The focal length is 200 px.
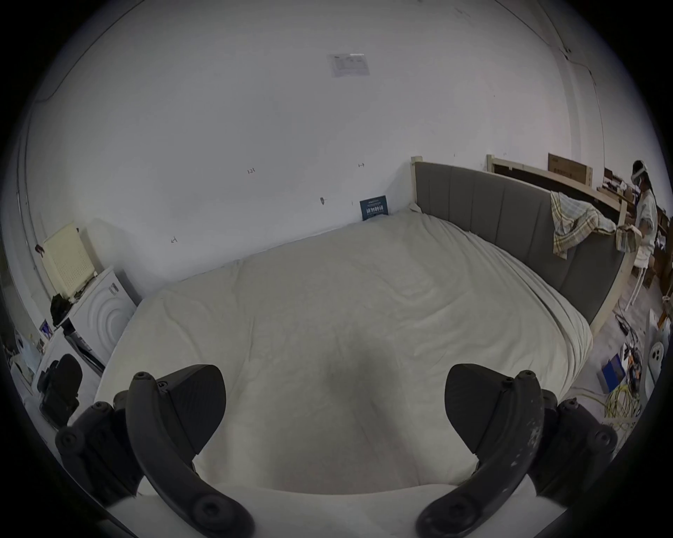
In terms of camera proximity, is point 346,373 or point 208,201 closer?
point 346,373

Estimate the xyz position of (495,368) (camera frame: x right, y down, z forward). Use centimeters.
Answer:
(36.5, 22.8, 32.5)

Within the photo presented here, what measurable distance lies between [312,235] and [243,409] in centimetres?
99.5

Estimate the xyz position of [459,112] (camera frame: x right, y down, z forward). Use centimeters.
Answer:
(88.3, -113.1, 95.3)

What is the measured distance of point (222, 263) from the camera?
1.134 m

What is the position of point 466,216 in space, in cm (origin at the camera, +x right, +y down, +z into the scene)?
(57.5, -23.8, 74.7)

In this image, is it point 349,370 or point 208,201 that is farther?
point 208,201

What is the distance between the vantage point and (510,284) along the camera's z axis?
18.86 inches

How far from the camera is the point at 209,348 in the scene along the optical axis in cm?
53.6

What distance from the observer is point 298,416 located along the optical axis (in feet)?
1.154

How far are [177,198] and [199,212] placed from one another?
172 millimetres

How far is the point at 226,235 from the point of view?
1061mm

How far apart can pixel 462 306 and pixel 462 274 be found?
141 mm

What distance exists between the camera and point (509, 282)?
487 millimetres

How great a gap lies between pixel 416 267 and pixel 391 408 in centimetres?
48.6

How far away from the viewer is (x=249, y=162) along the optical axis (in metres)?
0.903

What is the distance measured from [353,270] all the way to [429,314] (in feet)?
1.111

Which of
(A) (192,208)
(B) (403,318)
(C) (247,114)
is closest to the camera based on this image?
(B) (403,318)

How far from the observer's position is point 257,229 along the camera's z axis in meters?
1.096

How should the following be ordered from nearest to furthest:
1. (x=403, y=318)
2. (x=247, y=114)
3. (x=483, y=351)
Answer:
(x=483, y=351), (x=403, y=318), (x=247, y=114)

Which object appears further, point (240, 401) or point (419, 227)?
point (419, 227)

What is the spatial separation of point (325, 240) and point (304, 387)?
762 millimetres

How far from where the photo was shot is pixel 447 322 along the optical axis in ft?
1.540
